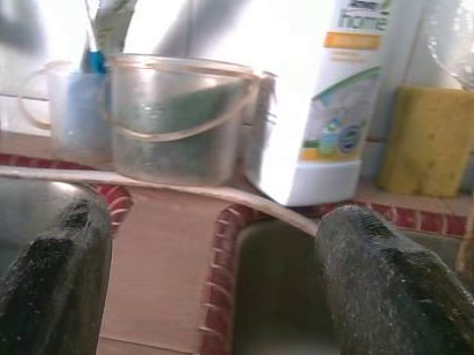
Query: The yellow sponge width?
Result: Around 6.4 centimetres across.
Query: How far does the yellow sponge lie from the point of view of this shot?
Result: 37.1 centimetres, roughly.
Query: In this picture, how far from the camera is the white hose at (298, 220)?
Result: 34.8 centimetres, roughly.
